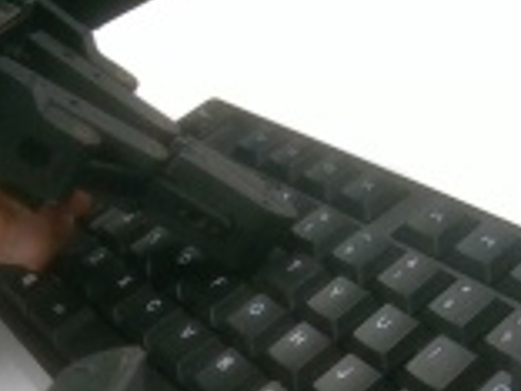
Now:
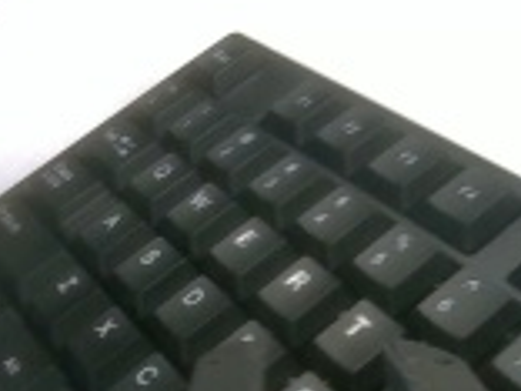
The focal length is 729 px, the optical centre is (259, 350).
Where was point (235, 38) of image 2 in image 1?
[213, 101]
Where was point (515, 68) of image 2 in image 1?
[414, 117]
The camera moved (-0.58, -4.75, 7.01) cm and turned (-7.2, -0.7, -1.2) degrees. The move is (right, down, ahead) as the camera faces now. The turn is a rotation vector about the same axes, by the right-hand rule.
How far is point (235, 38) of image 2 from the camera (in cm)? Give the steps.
Same point in image 1: (213, 101)
Lens distortion: small
Without the rotation = (213, 101) rotated by (7.2, 0.7, 1.2) degrees = (226, -7)
Parallax in y = -7 - 38 = -45 px
Pixels from centre = -7 - 350 = -357 px
Depth = (focal length * move down - pixels from centre * move ahead) / parallax = (729 * (-4.75) - (-357) * 7.01) / (-45) = (-3462.75 - (-2502.57)) / (-45) = -960.18 / (-45) = 21.3 cm
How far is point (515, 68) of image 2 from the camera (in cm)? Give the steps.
Same point in image 1: (414, 117)
Lens distortion: small
Without the rotation = (414, 117) rotated by (7.2, 0.7, 1.2) degrees = (437, 14)
Parallax in x = 437 - 515 = -78 px
Pixels from centre = 437 - 259 = 178 px
Depth = (focal length * move right - pixels from centre * move ahead) / parallax = (729 * (-0.58) - 178 * 7.01) / (-78) = (-422.82 - 1247.78) / (-78) = -1670.6 / (-78) = 21.4 cm
